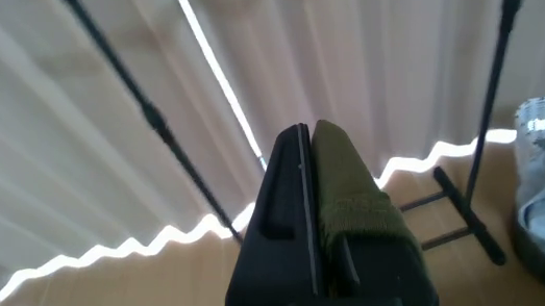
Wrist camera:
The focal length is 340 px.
<question>distance from camera to pixel (189, 13), in m? Tell me briefly.</question>
<answer>Depth: 0.780 metres.</answer>
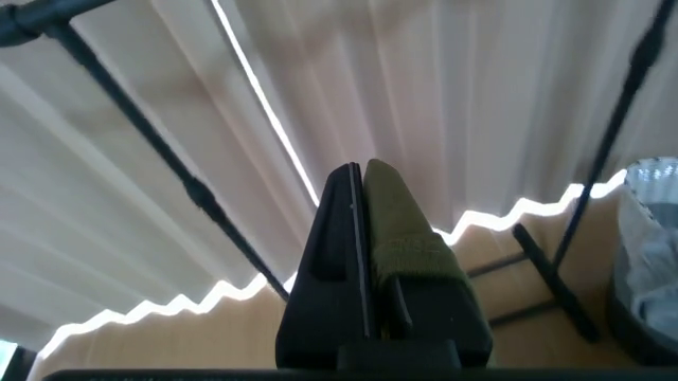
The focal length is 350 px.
<question>distance from camera to pixel (110, 280), in m? Tell me briefly.</question>
<answer>Depth: 1.222 metres.</answer>
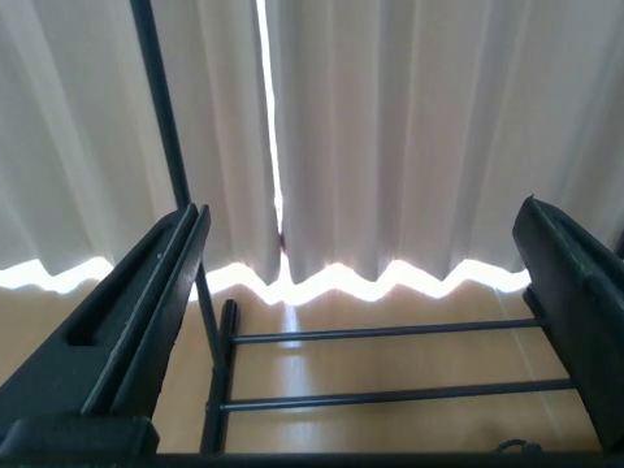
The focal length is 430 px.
<question>distance from camera to pixel (193, 319), in m? Tell me briefly.</question>
<answer>Depth: 1.013 metres.</answer>
